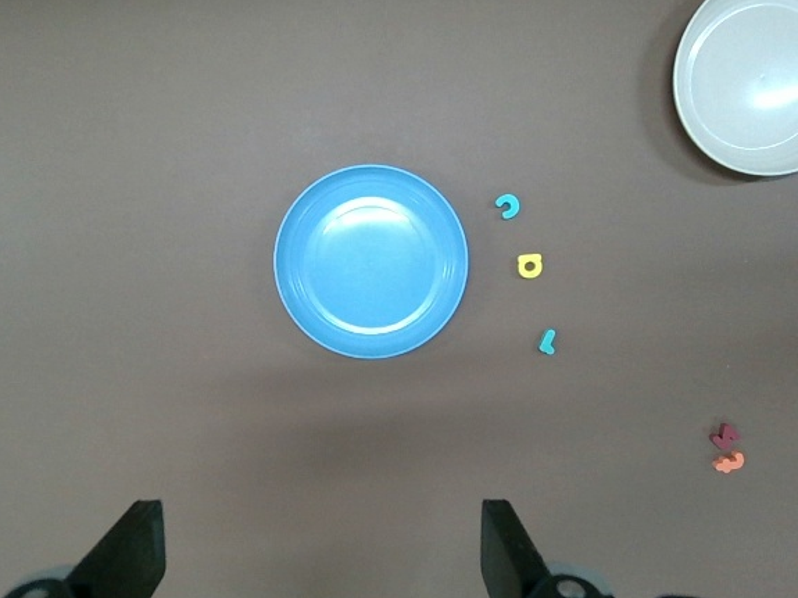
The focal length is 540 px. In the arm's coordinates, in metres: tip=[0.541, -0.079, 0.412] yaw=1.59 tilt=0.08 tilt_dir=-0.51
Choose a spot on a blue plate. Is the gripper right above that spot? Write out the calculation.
Blue plate: pixel (371, 261)
Going straight down, the gripper lands at: (364, 306)
Error right in the image ~ 0.008 m
Error up in the image ~ 0.047 m
Image right, in the arm's axes = (cos(yaw), sin(yaw)) = (cos(1.59), sin(1.59)) = (-0.019, 1.000)
Image up, in the arm's axes = (-sin(yaw), cos(yaw)) = (-1.000, -0.019)
Move = error right * image right + error up * image up = 0.008 * (-0.019, 1.000) + 0.047 * (-1.000, -0.019) = (-0.047, 0.007) m
Target = tip + move = (0.541, -0.079) + (-0.047, 0.007) = (0.494, -0.072) m
Length of the move = sqrt((-0.047)**2 + 0.007**2) = 0.048 m
Lined up (within 0.02 m)? 0.048 >= 0.02, so no
